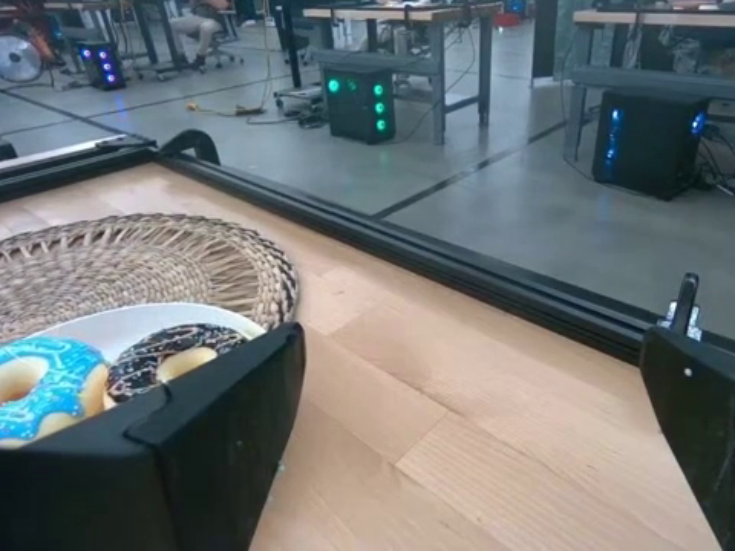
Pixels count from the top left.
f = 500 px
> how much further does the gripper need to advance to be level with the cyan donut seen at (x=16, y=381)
13.5 cm
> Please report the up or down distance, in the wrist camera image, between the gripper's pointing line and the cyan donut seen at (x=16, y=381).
9.3 cm down
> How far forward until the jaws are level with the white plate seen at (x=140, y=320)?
20.8 cm
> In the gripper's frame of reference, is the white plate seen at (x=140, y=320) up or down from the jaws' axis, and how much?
9.1 cm down
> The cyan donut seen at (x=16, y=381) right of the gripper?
nope
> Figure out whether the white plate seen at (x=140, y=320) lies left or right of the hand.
left
